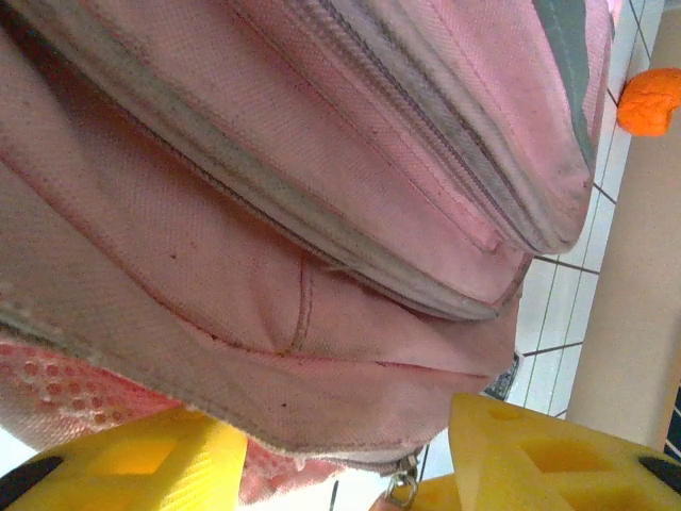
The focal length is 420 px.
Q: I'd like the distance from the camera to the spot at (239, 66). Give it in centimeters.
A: 7.3
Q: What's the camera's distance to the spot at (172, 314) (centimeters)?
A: 7.3
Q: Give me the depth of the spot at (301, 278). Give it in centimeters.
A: 9.5
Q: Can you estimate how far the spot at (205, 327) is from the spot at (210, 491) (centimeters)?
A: 2.7
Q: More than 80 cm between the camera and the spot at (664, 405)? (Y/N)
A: N
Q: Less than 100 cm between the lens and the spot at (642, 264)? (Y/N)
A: Y
